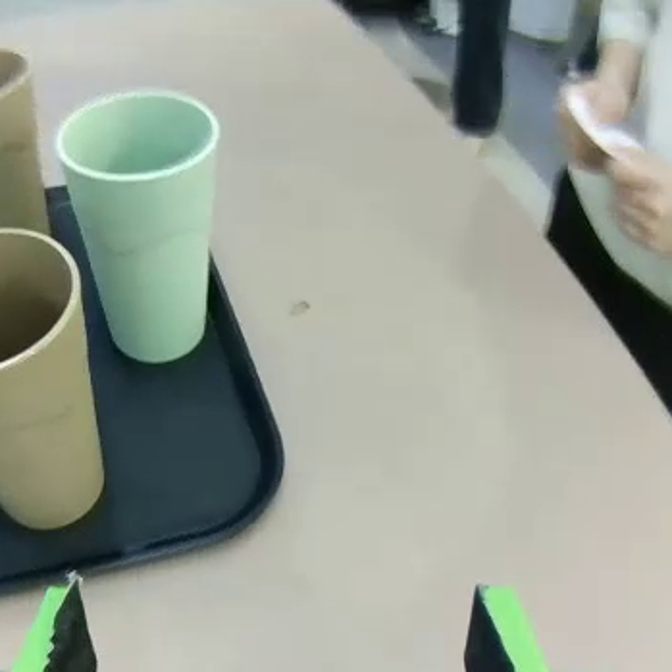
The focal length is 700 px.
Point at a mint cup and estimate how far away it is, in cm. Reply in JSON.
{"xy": [137, 153], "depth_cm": 39.6}
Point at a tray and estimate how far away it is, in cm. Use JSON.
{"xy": [189, 428], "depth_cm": 43.1}
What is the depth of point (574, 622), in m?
0.370
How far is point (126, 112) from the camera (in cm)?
37.3
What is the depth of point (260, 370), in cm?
46.3
